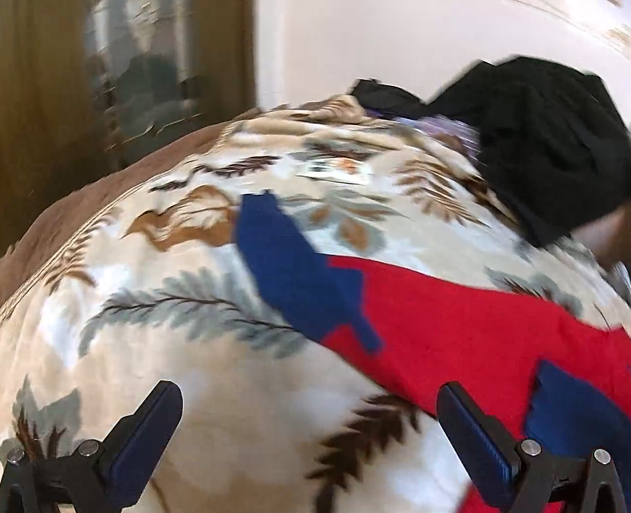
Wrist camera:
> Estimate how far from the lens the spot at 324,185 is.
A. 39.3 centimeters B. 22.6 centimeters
A
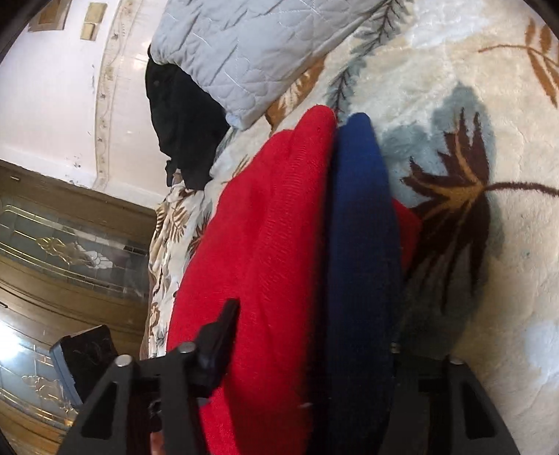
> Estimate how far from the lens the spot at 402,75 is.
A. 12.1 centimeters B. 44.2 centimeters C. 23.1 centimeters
A
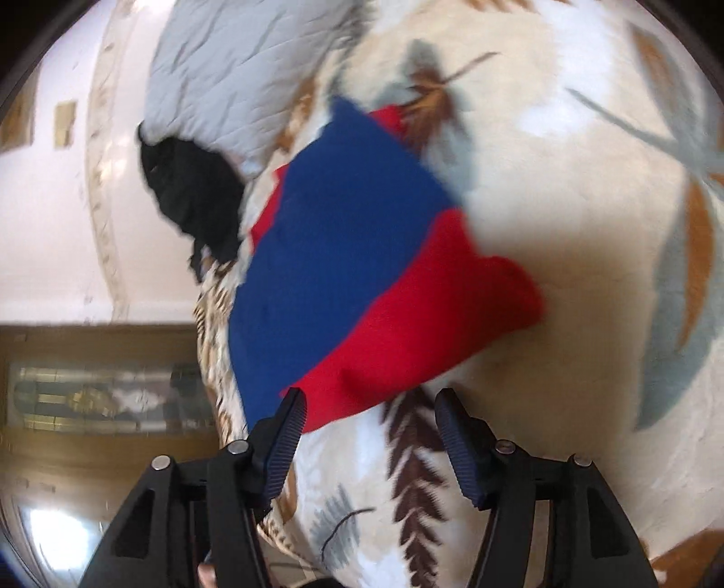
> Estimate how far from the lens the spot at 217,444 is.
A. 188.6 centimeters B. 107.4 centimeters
B
